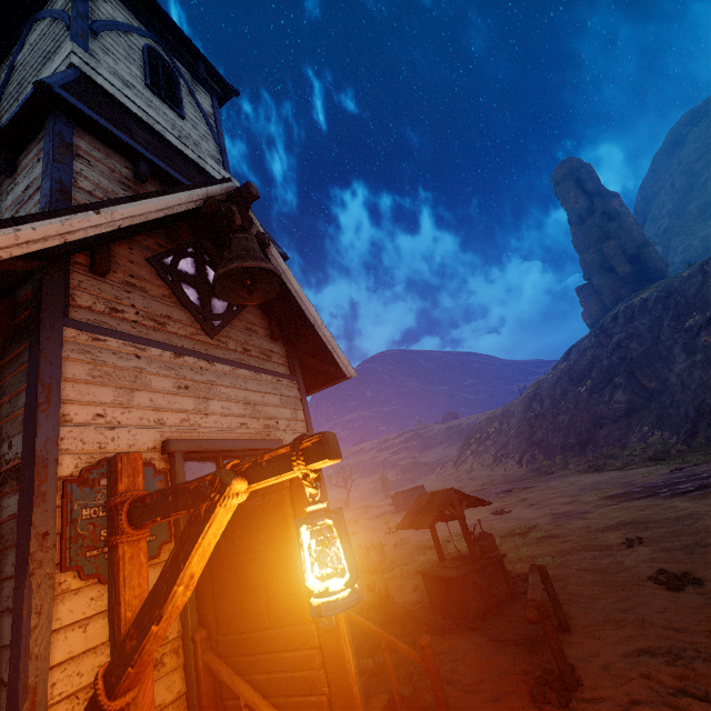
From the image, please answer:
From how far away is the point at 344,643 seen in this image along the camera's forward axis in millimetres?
2715

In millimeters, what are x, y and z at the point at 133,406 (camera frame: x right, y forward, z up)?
(-2303, 3693, -525)

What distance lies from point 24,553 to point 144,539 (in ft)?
3.87

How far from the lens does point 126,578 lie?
6.73 ft

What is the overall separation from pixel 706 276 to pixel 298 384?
38783 mm

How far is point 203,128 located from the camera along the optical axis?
27.1 feet

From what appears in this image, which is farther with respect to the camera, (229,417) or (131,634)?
(229,417)

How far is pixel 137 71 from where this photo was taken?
685 centimetres

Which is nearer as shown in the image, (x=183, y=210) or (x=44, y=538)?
(x=44, y=538)

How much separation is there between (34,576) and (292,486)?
6.21 ft

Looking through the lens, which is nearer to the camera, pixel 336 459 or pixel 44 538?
pixel 336 459

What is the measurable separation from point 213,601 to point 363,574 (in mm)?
10804

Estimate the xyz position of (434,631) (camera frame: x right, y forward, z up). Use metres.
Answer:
(1.51, 6.77, -5.26)

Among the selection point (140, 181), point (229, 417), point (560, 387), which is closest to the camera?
point (229, 417)

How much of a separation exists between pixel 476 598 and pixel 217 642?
579 centimetres

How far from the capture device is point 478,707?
14.3ft

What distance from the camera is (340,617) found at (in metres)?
2.77

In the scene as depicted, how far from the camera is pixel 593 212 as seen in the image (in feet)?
178

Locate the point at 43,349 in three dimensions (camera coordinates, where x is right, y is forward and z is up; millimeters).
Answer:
(-2763, 3152, 54)

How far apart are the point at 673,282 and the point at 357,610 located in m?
41.8

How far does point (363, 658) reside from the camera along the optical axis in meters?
6.49

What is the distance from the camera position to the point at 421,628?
6953mm

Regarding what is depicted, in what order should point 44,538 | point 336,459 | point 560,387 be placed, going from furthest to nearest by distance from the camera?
point 560,387 → point 44,538 → point 336,459
